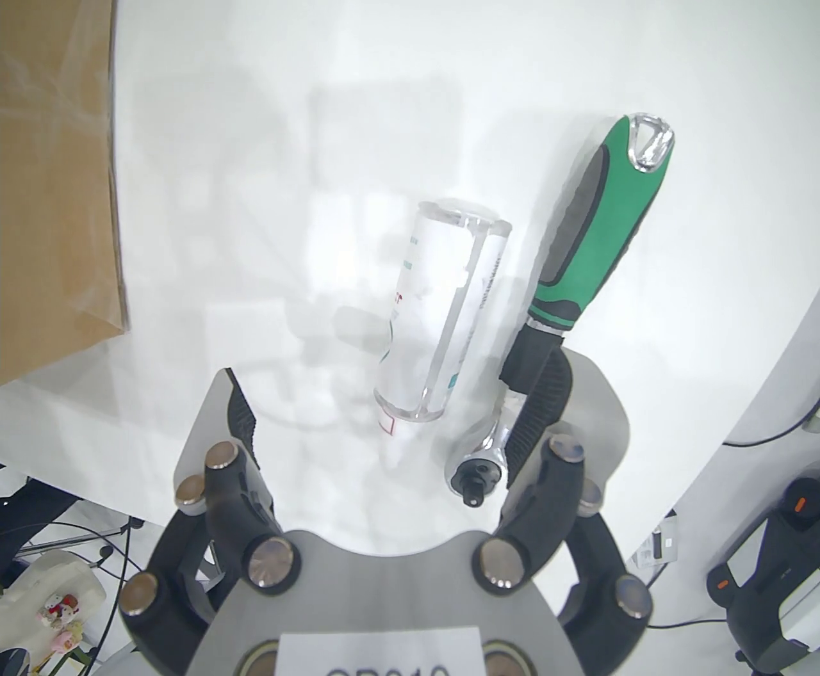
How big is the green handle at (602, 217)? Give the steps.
Physical size ≈ 8.8 cm
Endpoints: (549, 325), (652, 118)
Size in the image = √((652 − 549)² + (325 − 118)²) = 231 px
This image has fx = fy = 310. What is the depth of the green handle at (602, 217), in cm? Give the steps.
Distance = focal length × physical size / size in the image = 310 × 8.8 / 231 = 11.8 cm
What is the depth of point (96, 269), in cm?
16.2
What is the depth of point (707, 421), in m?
0.164
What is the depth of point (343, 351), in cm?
18.4
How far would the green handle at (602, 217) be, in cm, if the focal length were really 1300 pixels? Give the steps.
Distance = focal length × physical size / size in the image = 1300 × 8.8 / 231 = 49.5 cm
